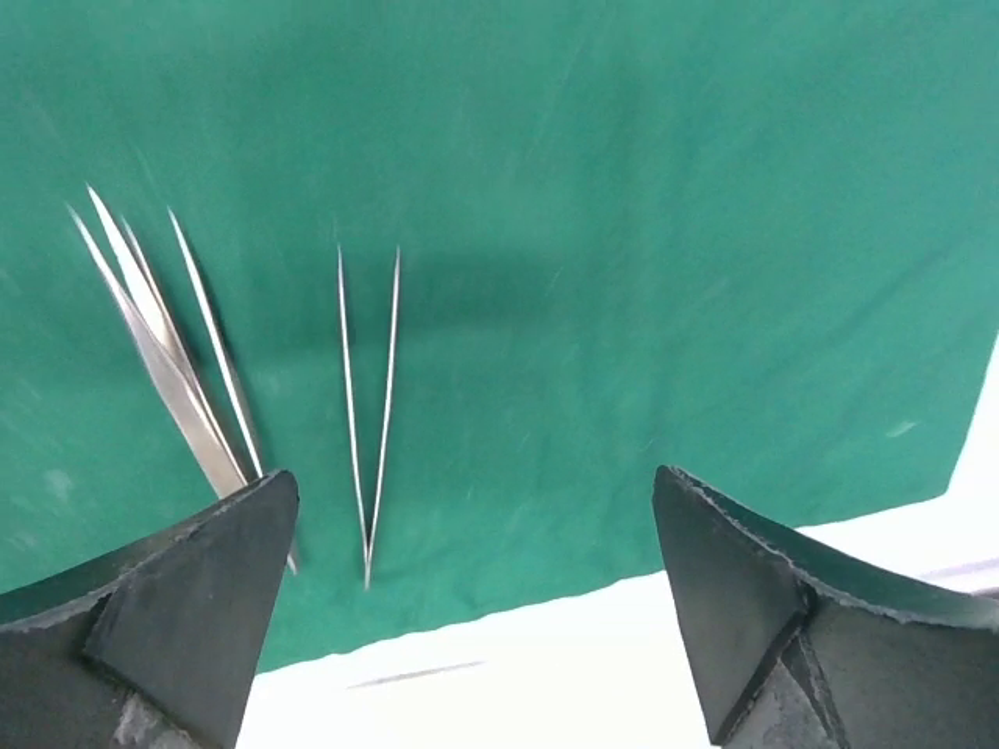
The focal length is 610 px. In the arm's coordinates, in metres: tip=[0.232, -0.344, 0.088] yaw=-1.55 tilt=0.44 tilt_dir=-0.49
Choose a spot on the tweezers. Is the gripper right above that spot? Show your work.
Tweezers: pixel (147, 315)
Where the gripper would land: (436, 355)
Offset right in the image ≈ -0.088 m
Offset up in the image ≈ 0.022 m
Image right, in the arm's axes = (cos(yaw), sin(yaw)) = (cos(-1.55), sin(-1.55)) = (0.021, -1.000)
Image up, in the arm's axes = (-sin(yaw), cos(yaw)) = (1.000, 0.021)
Move = offset right × image right + offset up × image up = -0.088 × (0.021, -1.000) + 0.022 × (1.000, 0.021) = (0.020, 0.088) m
Target = tip + move = (0.232, -0.344) + (0.020, 0.088) = (0.252, -0.256) m
Distance to move = √(0.020² + 0.088²) = 0.090 m
Lined up (within 0.02 m)? 0.090 ≥ 0.02, so no
